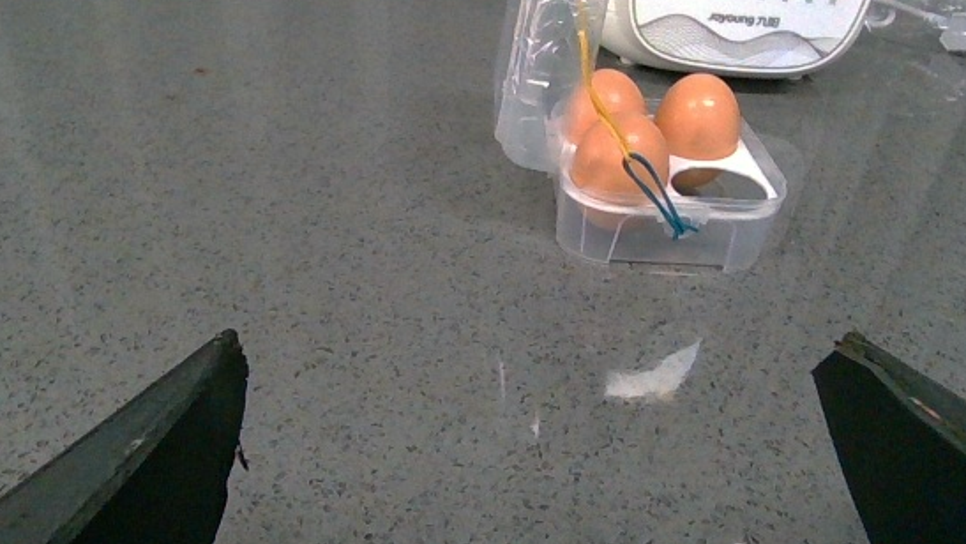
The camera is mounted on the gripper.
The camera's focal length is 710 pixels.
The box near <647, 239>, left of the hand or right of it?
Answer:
Right
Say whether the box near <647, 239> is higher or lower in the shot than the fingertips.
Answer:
Higher
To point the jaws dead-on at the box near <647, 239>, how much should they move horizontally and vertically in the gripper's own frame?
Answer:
7.0 centimeters to the right, then 9.7 centimeters down
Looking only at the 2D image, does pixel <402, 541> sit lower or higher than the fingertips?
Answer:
Lower
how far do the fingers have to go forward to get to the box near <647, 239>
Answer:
18.5 centimeters
